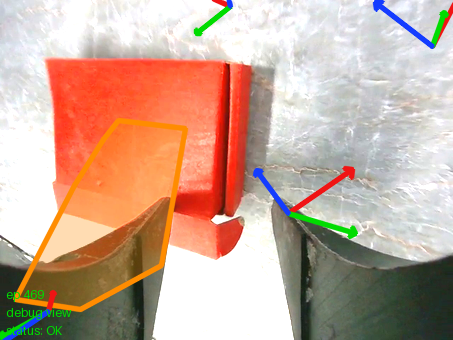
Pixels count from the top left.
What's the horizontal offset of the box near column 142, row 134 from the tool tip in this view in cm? Left by 4.3 cm.
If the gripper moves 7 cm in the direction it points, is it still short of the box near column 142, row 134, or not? Nope.
